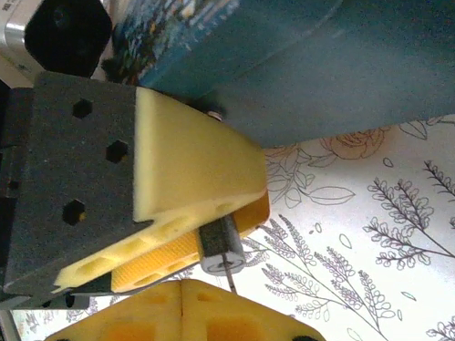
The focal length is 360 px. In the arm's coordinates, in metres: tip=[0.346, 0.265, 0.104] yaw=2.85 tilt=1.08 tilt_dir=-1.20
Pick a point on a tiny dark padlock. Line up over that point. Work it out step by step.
Tiny dark padlock: pixel (222, 243)
Spot straight below the gripper: (339, 290)
Gap right in the picture ≈ 0.009 m (as if seen from straight overhead; perspective puts the point's pixel left of the landing spot)
Gap up in the picture ≈ 0.014 m
Picture right, in the arm's axes = (cos(yaw), sin(yaw)) = (cos(2.85), sin(2.85)) = (-0.958, 0.287)
Picture up, in the arm's axes = (-sin(yaw), cos(yaw)) = (-0.287, -0.958)
Move = gap right × picture right + gap up × picture up = 0.009 × (-0.958, 0.287) + 0.014 × (-0.287, -0.958) = (-0.013, -0.011) m
Goal = tip + move = (0.346, 0.265) + (-0.013, -0.011) = (0.333, 0.254) m
Distance to move = √((-0.013)² + (-0.011)²) = 0.017 m
Lined up already (within 0.02 m)? 0.017 < 0.02, so yes
